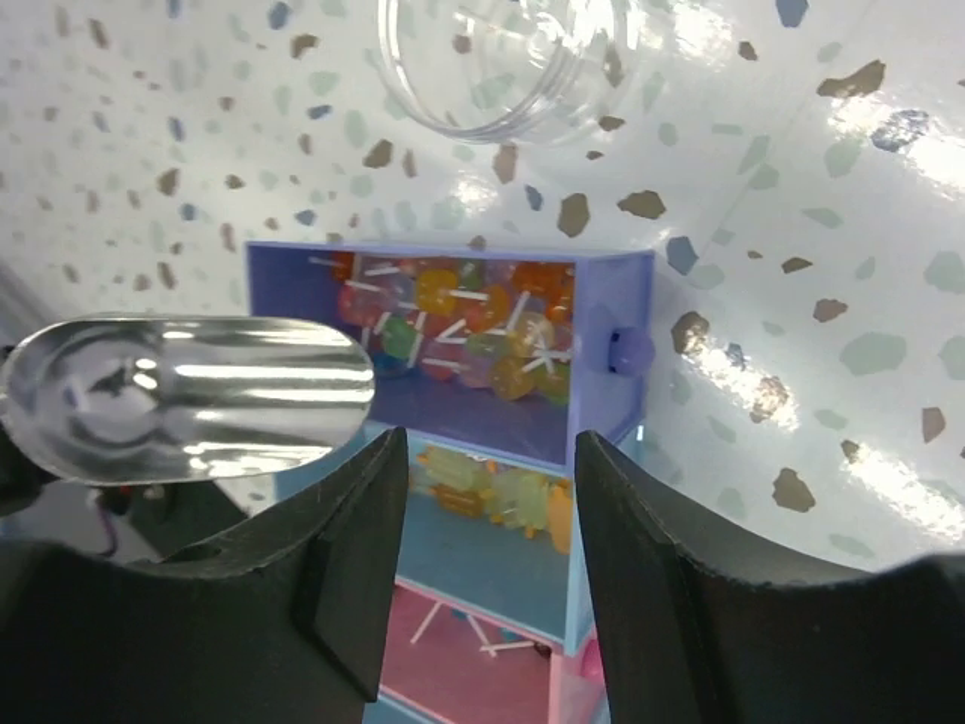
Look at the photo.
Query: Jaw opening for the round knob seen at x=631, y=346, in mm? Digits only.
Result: 17
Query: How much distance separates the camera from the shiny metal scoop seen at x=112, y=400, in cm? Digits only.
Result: 19.3
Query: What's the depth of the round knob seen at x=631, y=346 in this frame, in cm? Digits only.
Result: 22.0
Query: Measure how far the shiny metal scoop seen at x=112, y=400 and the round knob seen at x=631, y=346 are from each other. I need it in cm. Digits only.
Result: 17.9
